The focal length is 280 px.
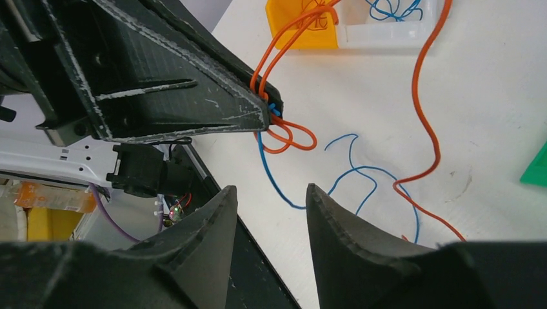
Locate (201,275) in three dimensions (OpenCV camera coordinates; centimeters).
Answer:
(-1.9, 3.2, 7.4)

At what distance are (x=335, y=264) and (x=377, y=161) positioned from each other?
0.278 meters

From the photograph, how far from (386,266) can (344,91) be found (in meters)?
0.371

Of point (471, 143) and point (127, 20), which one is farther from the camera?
point (471, 143)

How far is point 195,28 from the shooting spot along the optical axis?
12.7 cm

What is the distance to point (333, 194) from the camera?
0.357 meters

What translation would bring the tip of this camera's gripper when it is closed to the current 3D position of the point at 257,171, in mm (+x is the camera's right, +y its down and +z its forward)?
(-26, 6, 301)

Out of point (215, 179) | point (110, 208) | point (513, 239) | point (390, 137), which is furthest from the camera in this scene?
point (110, 208)

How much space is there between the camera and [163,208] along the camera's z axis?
0.551m

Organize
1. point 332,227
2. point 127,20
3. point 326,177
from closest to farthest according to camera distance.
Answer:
point 332,227 < point 127,20 < point 326,177

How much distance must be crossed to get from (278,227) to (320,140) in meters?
0.137

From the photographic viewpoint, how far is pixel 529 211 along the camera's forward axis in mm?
239

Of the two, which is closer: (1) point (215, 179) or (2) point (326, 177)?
(2) point (326, 177)

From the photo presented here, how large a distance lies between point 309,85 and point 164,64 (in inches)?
13.09

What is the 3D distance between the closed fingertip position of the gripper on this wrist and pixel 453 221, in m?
0.220

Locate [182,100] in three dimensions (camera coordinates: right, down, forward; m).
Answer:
(-0.043, -0.027, 0.129)

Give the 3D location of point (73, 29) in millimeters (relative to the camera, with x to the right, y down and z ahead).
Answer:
(-86, -54, 118)

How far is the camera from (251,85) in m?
0.121

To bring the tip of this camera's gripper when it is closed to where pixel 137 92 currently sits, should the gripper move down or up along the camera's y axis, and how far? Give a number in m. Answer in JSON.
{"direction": "up", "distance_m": 0.047}

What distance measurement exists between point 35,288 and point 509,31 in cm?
39.9

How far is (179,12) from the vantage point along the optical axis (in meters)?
0.128

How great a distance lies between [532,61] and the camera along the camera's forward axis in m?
0.267

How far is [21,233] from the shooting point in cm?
257.8

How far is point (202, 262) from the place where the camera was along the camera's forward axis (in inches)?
2.91

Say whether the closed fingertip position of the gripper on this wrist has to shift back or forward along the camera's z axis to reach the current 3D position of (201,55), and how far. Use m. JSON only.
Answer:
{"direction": "back", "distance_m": 0.031}

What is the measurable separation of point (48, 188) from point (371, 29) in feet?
2.732
